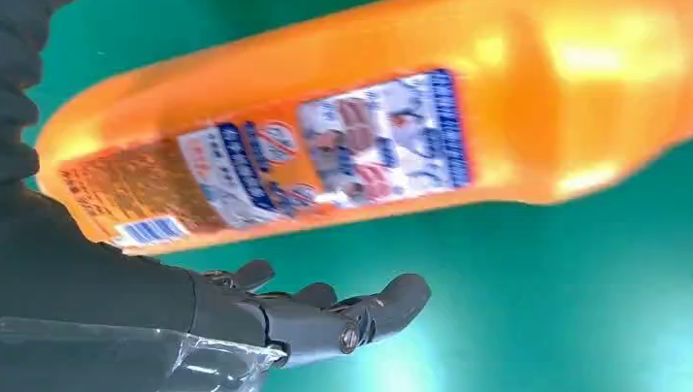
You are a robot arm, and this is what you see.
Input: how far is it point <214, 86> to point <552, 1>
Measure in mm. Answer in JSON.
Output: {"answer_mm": 96}
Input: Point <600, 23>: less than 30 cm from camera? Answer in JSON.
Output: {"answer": true}
